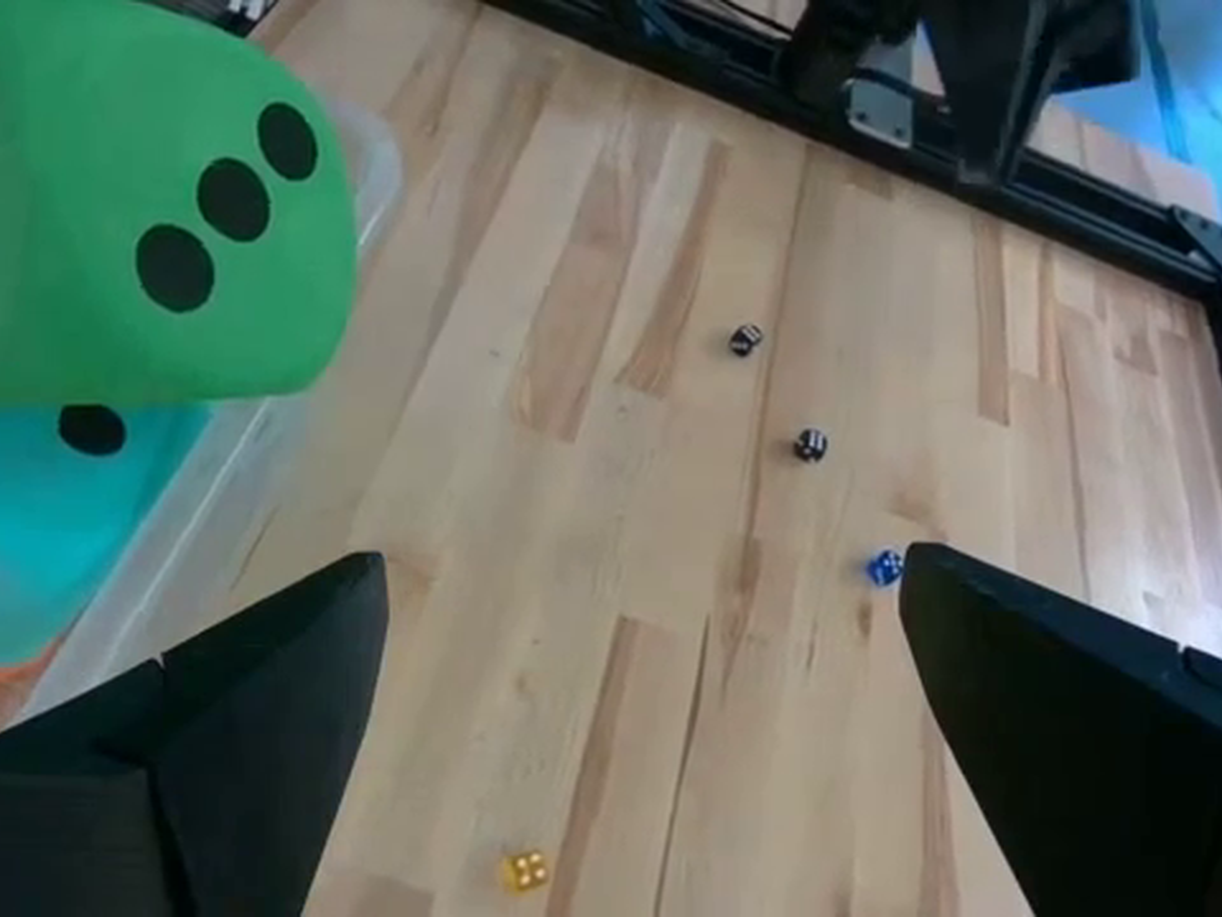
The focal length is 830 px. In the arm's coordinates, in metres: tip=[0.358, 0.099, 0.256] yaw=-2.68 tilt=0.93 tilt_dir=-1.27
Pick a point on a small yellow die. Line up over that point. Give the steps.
Small yellow die: at (525, 874)
Where the gripper would land: (472, 845)
Gap right in the image ≈ 0.021 m
Gap up in the image ≈ -0.011 m
Image right, in the arm's axes = (cos(yaw), sin(yaw)) = (cos(-2.68), sin(-2.68)) = (-0.895, -0.445)
Image up, in the arm's axes = (-sin(yaw), cos(yaw)) = (0.445, -0.895)
Move = gap right · image right + gap up · image up = 0.021 · (-0.895, -0.445) + (-0.011) · (0.445, -0.895) = (-0.024, 0.000) m
Target = tip + move = (0.358, 0.099) + (-0.024, 0.000) = (0.334, 0.099) m
Distance to move = √((-0.024)² + 0.000²) = 0.024 m
Lined up before moving (within 0.02 m)? 0.024 ≥ 0.02, so no
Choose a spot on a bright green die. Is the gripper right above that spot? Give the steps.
Bright green die: at (108, 238)
Where the gripper would land: (472, 845)
Gap right in the image ≈ -0.093 m
Gap up in the image ≈ 0.069 m
Image right, in the arm's axes = (cos(yaw), sin(yaw)) = (cos(-2.68), sin(-2.68)) = (-0.895, -0.445)
Image up, in the arm's axes = (-sin(yaw), cos(yaw)) = (0.445, -0.895)
Move = gap right · image right + gap up · image up = -0.093 · (-0.895, -0.445) + 0.069 · (0.445, -0.895) = (0.114, -0.020) m
Target = tip + move = (0.358, 0.099) + (0.114, -0.020) = (0.472, 0.079) m
Distance to move = √(0.114² + (-0.020)²) = 0.116 m
Lined up (within 0.02 m)? 0.116 ≥ 0.02, so no
